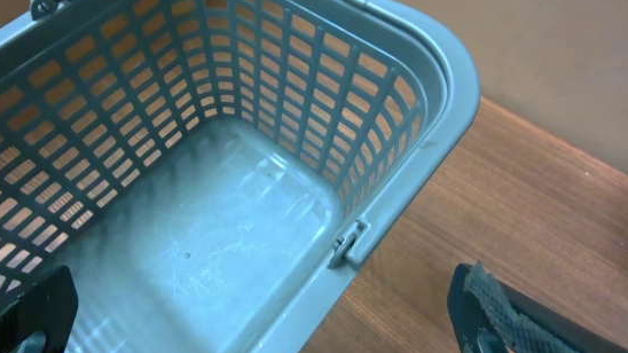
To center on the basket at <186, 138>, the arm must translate left.
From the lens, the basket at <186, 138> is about 20 inches away.
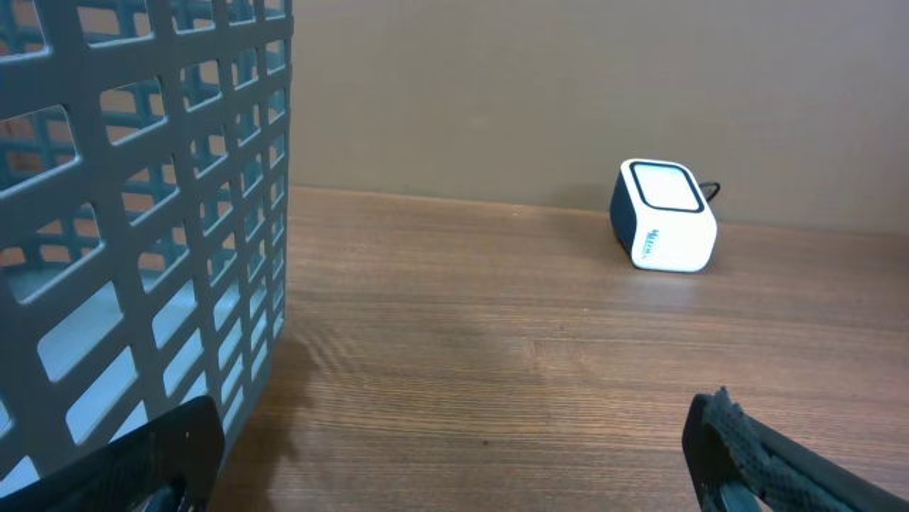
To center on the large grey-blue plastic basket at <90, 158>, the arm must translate left.
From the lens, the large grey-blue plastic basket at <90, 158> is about 4 inches away.
